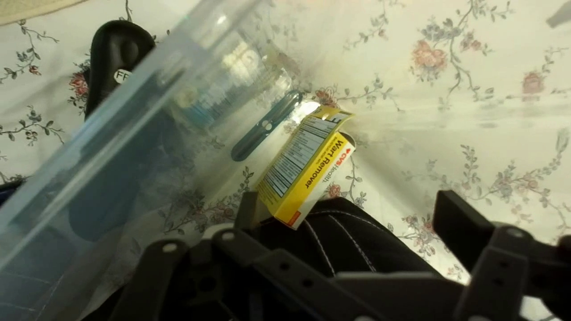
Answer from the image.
Comparing how far the yellow sachet at x=303, y=165 and pixel x=288, y=257 are from the camera, the nearer is pixel x=288, y=257.
Comparing how far pixel x=347, y=138 and pixel x=457, y=136 are from the camera, the nearer is pixel x=347, y=138.
The range from the camera to pixel x=320, y=53 is 34 cm.
